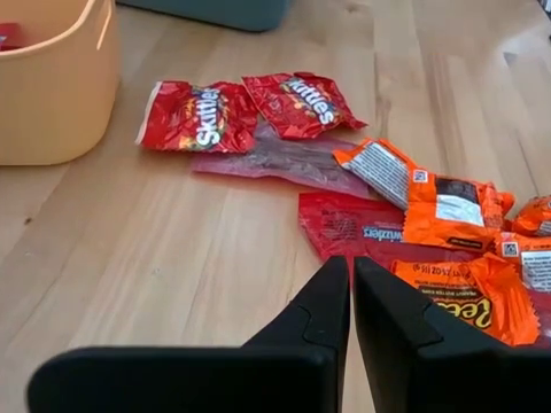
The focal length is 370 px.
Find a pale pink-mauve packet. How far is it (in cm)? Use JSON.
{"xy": [295, 161], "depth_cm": 24.1}
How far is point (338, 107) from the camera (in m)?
0.276
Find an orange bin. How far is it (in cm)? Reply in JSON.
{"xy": [32, 93], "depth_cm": 17.0}
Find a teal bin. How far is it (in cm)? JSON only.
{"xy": [264, 21], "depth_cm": 33.0}
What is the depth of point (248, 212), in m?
0.218
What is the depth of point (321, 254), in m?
0.204
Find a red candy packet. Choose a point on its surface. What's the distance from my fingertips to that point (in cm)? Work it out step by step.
Where the fingertips would meet: pixel (354, 275), depth ≈ 11.0 cm
Red candy packet: pixel (200, 119), depth ≈ 24.1 cm
Ahead = object depth - fingertip depth = 24.1 - 11.0 = 13.1 cm
Right of the fingertips ≈ -8.8 cm
Down from the fingertips ≈ -7.8 cm
Straight-line distance = √(ahead² + right² + down²) = √(13.1² + (-8.8)² + (-7.8)²) = 17.6 cm
